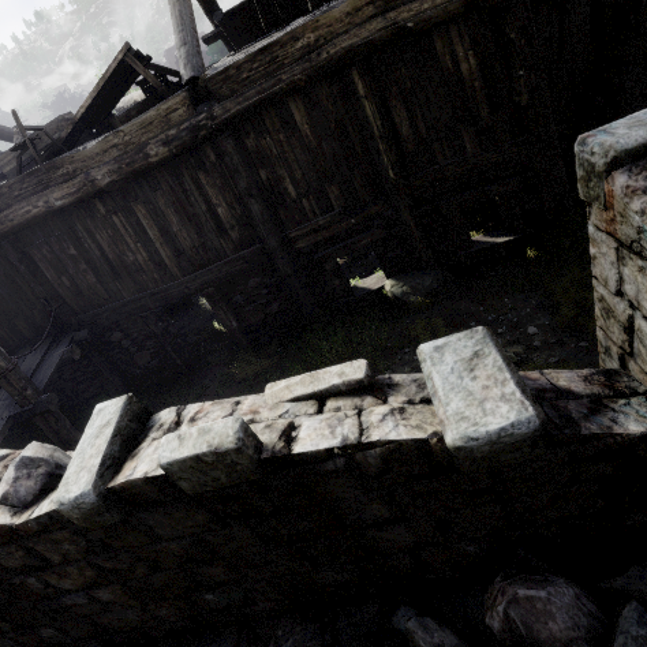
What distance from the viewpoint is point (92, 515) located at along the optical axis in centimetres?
267

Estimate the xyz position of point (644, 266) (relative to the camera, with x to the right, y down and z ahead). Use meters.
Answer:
(1.63, -0.29, 2.40)

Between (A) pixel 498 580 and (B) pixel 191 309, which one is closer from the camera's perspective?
(A) pixel 498 580

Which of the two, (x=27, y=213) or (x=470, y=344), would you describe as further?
(x=27, y=213)

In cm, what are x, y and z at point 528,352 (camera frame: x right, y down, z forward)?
(295, 42, 667)

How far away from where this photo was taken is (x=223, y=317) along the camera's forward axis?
29.9 ft

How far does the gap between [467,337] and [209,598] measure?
300 cm

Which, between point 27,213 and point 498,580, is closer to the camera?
point 498,580

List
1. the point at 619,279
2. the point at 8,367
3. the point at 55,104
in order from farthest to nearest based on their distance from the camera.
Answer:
the point at 55,104
the point at 8,367
the point at 619,279

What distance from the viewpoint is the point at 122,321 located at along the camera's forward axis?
908 cm

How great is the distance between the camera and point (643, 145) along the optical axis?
7.60 feet

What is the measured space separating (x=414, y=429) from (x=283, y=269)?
636 cm

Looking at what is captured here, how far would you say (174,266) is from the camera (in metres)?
8.48

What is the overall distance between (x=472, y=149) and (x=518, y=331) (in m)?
3.17

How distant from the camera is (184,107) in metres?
6.99

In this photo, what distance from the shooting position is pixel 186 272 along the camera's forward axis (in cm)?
857

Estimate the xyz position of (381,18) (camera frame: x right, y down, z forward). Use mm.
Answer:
(837, -4542, 6529)

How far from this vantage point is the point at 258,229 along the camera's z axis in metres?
8.09

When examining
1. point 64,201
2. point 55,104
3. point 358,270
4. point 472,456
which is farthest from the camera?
point 55,104

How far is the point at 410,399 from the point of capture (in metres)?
2.80

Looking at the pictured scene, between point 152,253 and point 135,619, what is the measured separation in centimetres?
627

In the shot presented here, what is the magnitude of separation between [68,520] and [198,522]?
35.5 inches

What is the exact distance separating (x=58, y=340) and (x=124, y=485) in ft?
25.9
